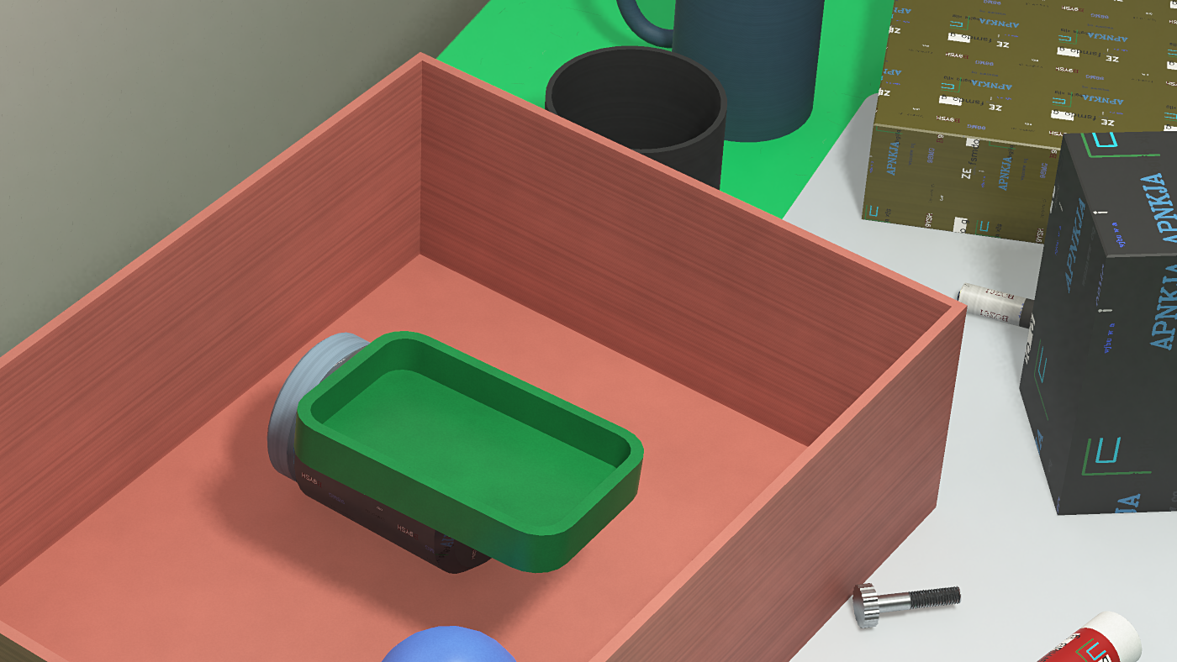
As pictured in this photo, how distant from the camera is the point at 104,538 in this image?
1419 mm

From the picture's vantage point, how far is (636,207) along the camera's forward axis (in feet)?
4.828

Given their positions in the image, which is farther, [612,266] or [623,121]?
[623,121]

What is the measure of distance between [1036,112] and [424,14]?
744 mm

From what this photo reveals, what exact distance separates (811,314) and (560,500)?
0.568ft

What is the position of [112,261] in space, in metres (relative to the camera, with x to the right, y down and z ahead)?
(-0.287, -0.042, 1.931)

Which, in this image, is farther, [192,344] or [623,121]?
[623,121]

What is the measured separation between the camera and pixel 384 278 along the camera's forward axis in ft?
5.130

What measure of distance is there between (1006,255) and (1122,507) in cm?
19.0

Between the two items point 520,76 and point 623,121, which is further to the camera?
point 520,76

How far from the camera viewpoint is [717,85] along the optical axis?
1554 millimetres

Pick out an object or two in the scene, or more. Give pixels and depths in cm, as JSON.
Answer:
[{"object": "bolt", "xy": [897, 601], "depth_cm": 139.7}]

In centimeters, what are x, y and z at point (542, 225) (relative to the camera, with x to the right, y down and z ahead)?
(-2.2, -5.0, 151.7)

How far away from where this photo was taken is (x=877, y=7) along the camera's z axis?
5.816ft

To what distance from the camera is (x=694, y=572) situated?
4.108ft

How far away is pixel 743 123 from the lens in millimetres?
1663

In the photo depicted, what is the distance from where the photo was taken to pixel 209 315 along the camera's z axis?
4.739 ft

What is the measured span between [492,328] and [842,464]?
0.260 meters
